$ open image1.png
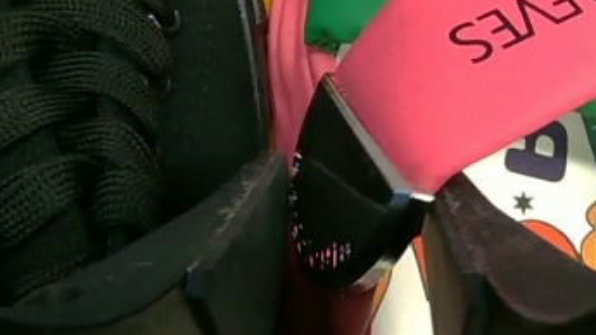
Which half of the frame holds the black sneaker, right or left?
left
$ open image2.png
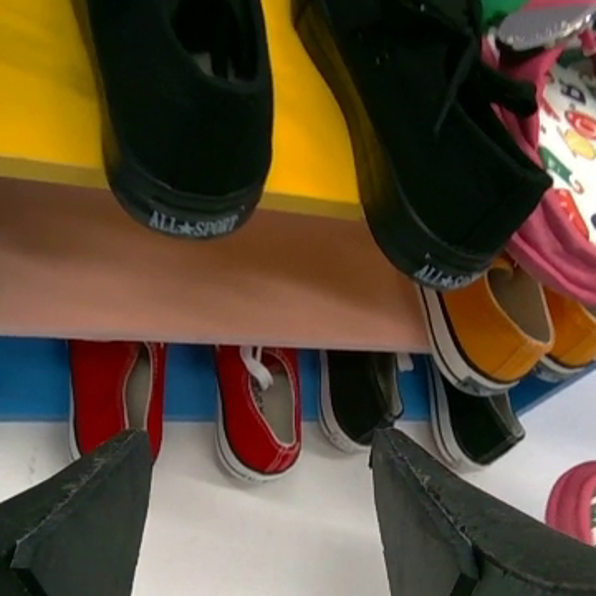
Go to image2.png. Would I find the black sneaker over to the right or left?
left
